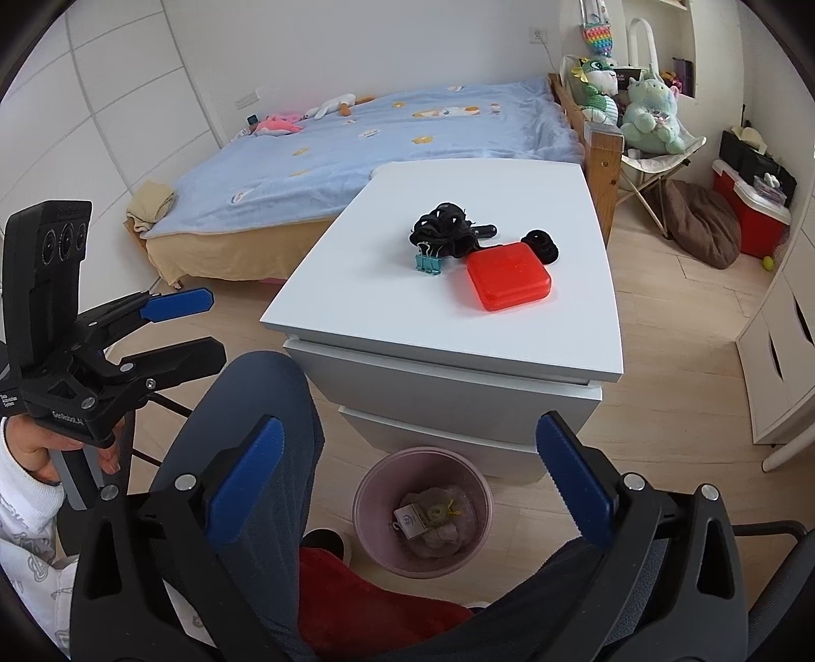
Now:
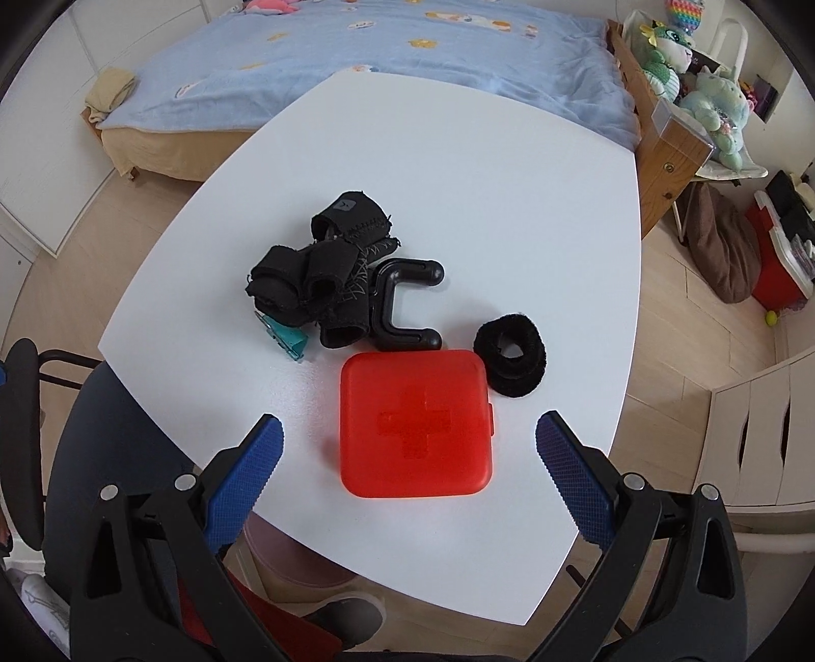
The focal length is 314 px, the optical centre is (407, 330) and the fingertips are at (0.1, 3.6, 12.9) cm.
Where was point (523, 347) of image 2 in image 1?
[543, 239]
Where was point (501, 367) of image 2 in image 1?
[536, 248]
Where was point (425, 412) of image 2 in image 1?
[511, 260]
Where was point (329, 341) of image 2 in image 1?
[456, 252]
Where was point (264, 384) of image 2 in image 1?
[421, 288]
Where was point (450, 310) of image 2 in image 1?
[503, 242]
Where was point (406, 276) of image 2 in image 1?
[480, 232]
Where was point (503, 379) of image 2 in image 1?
[539, 253]
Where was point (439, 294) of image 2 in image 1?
[497, 238]
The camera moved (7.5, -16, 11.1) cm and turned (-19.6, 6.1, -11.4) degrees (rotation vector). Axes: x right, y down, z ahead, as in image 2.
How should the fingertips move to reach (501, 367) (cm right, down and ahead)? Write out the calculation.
In image 1: (536, 248)
Lens distortion: small
With the camera's turn undone = (536, 248) rotated by (19.6, -6.1, 11.4) degrees = (540, 153)
Parallax in y = 153 - 367 = -214 px
Pixels from centre = 153 - 330 = -177 px
Depth = (focal length · move down - pixels from centre · move ahead) / parallax = (314 · (-16) - (-177) · 11.1) / (-214) = (-5024 - (-1964.7)) / (-214) = -3059.3 / (-214) = 14.3 cm
Right of the camera ≈ 4.5 cm
Down from the camera ≈ 1.8 cm
Offset = (right, down, depth) - fingertips = (4.5, 1.8, 14.3) - (0.1, 3.6, 12.9) = (4.4, -1.8, 1.4) cm
Between the fingers? no
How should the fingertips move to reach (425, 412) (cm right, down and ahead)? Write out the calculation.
In image 1: (511, 260)
Lens distortion: small
With the camera's turn undone = (511, 260) rotated by (19.6, -6.1, 11.4) degrees = (511, 161)
Parallax in y = 161 - 412 = -251 px
Pixels from centre = 161 - 330 = -169 px
Depth = (focal length · move down - pixels from centre · move ahead) / parallax = (314 · (-16) - (-169) · 11.1) / (-251) = (-5024 - (-1875.9)) / (-251) = -3148.1 / (-251) = 12.5 cm
Right of the camera = (x - centre x) · depth / focal length = (425 - 407) · 12.5 / 314 = 0.7 cm
Down from the camera = (y - centre y) · depth / focal length = (412 - 330) · 12.5 / 314 = 3.3 cm
Offset = (right, down, depth) - fingertips = (0.7, 3.3, 12.5) - (0.1, 3.6, 12.9) = (0.6, -0.3, -0.4) cm
Between the fingers? yes
